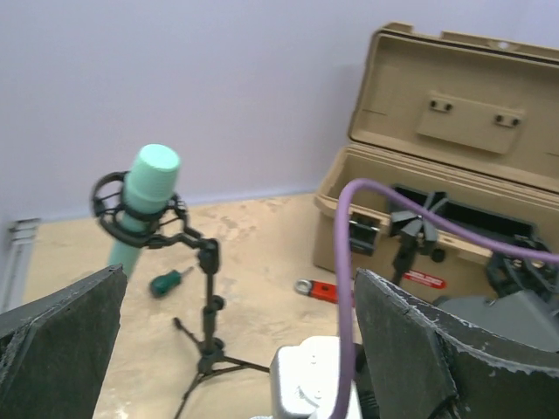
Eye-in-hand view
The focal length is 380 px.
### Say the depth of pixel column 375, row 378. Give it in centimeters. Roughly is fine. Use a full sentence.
Pixel column 375, row 378 is at a depth of 12 cm.

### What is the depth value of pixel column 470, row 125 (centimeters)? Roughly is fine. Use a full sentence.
The estimated depth of pixel column 470, row 125 from the camera is 75 cm.

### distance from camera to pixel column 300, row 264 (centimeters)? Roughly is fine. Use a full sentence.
The range from the camera to pixel column 300, row 264 is 76 cm.

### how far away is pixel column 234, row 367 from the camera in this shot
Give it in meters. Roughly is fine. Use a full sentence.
The distance between the lens and pixel column 234, row 367 is 0.54 m.

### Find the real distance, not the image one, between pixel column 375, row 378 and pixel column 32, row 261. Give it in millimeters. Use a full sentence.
The straight-line distance between pixel column 375, row 378 and pixel column 32, row 261 is 746 mm.

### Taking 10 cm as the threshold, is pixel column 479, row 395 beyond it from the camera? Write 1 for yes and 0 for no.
0

